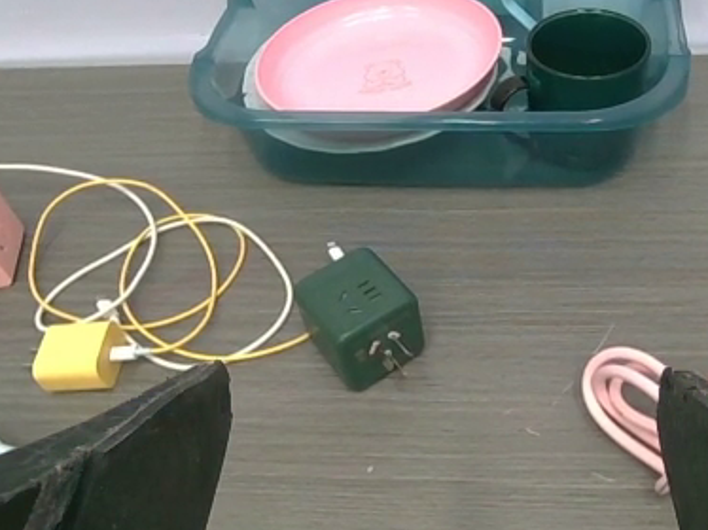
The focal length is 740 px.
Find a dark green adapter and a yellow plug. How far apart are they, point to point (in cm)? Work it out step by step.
Dark green adapter: pixel (358, 322), depth ≈ 42.0 cm
Yellow plug: pixel (76, 354), depth ≈ 45.7 cm
Gap in the image plane ≈ 18.1 cm
Depth gap = 45.7 − 42.0 = 3.7 cm
Distance = √(gap in the image plane² + depth gap²) = √(18.1² + 3.7²) = 18.5 cm
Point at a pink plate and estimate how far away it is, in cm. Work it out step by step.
Position in the image: (379, 46)
Opposite edges: (260, 49), (500, 49)
Size in pixels = 500 − 260 = 240 px
Real size ≈ 19.8 cm
Depth = focal length × real size ÷ size in pixels = 740 × 19.8 ÷ 240 = 61.0 cm
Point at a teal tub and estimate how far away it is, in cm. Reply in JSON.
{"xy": [449, 156], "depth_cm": 53.8}
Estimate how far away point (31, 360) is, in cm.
49.1
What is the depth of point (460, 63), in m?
0.585
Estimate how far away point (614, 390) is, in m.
0.420
